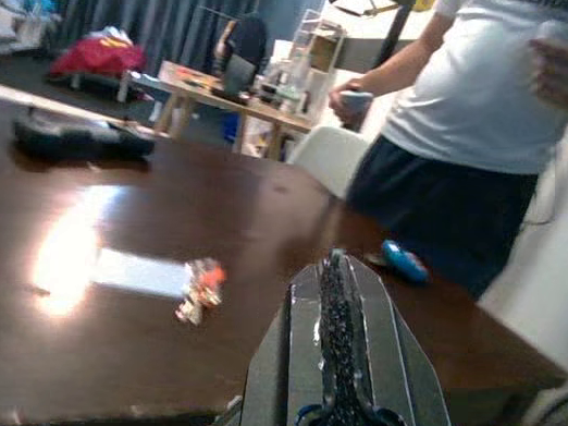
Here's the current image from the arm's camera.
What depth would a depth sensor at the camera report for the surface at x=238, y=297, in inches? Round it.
Close to 17 inches.
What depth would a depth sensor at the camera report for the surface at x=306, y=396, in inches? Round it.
Close to 3 inches.
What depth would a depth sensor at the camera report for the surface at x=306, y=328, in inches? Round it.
Close to 3 inches.
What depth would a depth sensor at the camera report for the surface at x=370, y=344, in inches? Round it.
Close to 3 inches.
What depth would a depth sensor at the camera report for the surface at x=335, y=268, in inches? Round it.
Close to 4 inches.
